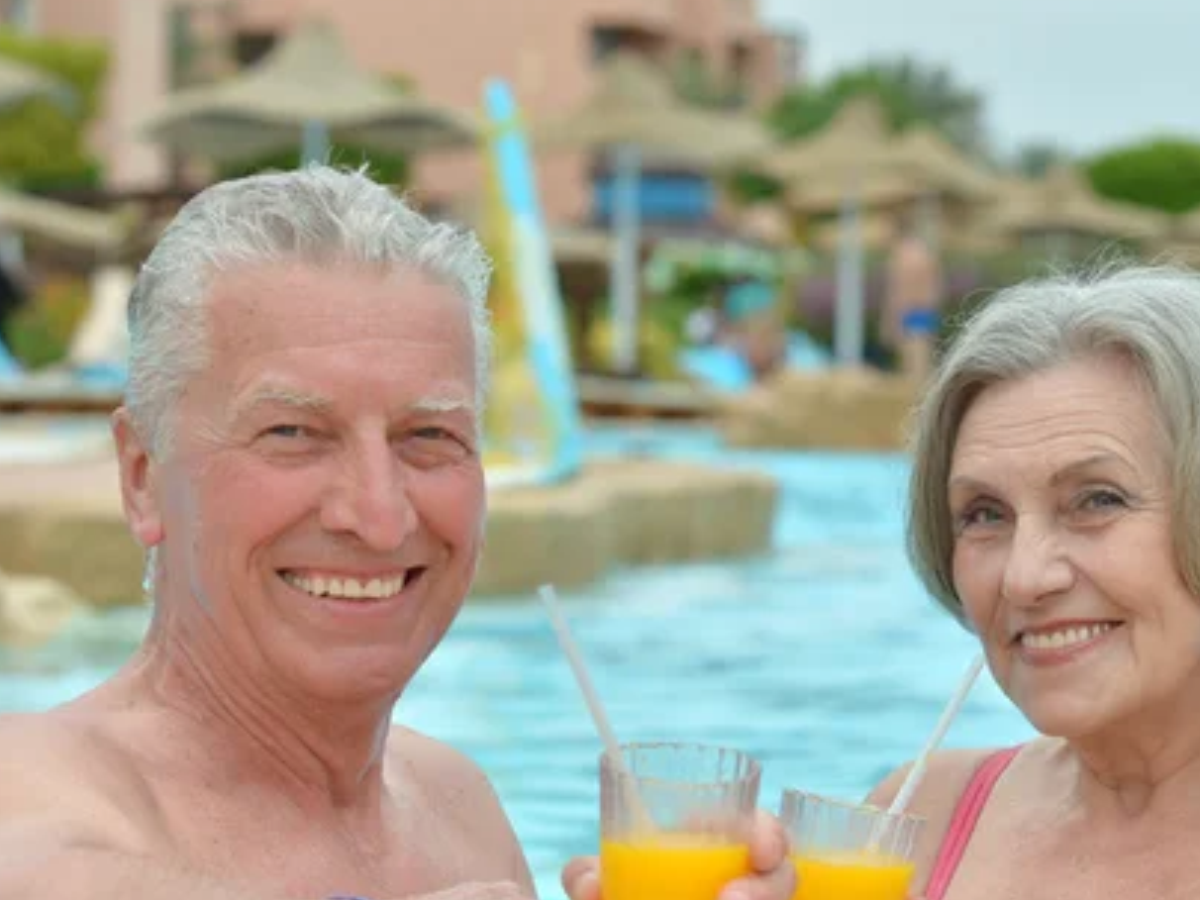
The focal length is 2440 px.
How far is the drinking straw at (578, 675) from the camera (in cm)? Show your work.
Endpoints: (542, 585), (619, 764)
Actual span: about 16.2 cm
Span in the image = sqrt((619 - 542)^2 + (764 - 585)^2) = 195 px
Distance from the camera = focal length * actual span / span in the image = 2440 * 16.2 / 195 = 202.7 cm
